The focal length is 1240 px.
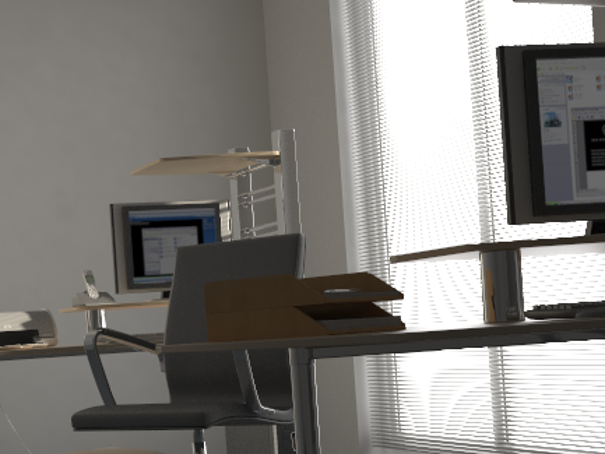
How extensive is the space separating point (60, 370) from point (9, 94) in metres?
1.50

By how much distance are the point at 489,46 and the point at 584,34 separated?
62 centimetres

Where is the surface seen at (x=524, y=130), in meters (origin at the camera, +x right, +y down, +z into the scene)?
(0.46, -0.20, 2.67)

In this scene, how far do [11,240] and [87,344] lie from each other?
2.88 meters

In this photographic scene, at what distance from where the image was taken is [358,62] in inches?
260

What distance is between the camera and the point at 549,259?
17.3 ft

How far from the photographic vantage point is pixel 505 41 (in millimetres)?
5384

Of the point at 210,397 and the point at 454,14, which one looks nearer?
the point at 210,397

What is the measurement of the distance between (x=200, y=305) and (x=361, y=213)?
102 inches

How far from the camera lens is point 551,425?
529 centimetres

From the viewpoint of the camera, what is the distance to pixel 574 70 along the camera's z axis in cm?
270

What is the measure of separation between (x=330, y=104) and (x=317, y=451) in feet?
14.9

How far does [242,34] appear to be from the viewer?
23.7 feet

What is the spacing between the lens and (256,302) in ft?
7.56

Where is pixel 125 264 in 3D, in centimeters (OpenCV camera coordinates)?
(-74, 16, 511)

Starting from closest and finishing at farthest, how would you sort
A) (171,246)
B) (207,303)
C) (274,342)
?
(274,342)
(207,303)
(171,246)

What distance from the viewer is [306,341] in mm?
2050

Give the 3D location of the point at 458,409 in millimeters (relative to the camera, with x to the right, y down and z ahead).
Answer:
(739, 869, 5903)

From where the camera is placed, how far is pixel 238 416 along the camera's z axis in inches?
139

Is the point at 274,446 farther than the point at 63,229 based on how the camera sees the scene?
No

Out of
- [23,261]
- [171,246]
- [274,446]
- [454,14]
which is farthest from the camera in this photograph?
[23,261]

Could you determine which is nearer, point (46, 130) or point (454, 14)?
point (454, 14)

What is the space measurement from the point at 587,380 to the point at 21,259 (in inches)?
122
